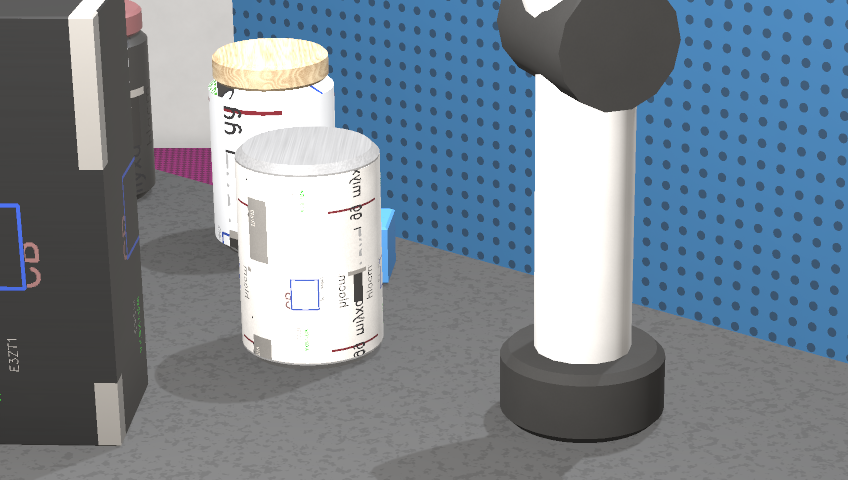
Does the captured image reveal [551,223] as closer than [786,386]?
Yes

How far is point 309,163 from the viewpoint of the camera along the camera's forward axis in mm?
1050

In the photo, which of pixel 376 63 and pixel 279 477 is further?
pixel 376 63

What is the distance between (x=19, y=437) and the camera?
1.003 metres

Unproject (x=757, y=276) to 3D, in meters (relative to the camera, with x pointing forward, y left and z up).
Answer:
(1.385, -0.218, -0.024)

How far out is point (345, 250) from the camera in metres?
1.065

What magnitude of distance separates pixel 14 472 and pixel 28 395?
39 mm

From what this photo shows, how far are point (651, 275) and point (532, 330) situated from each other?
41.6cm

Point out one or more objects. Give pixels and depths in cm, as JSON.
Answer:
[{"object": "can", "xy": [310, 246], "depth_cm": 105.8}]

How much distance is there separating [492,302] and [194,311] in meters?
0.164

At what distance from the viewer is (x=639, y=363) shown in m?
1.000

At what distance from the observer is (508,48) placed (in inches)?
38.73

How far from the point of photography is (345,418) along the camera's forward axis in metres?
1.029

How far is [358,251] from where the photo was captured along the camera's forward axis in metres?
1.070

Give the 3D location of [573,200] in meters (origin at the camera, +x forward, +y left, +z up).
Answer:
(0.972, -0.069, 0.018)

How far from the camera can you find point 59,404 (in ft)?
3.268

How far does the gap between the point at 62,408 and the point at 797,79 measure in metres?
0.550

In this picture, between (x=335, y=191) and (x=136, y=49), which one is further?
(x=136, y=49)
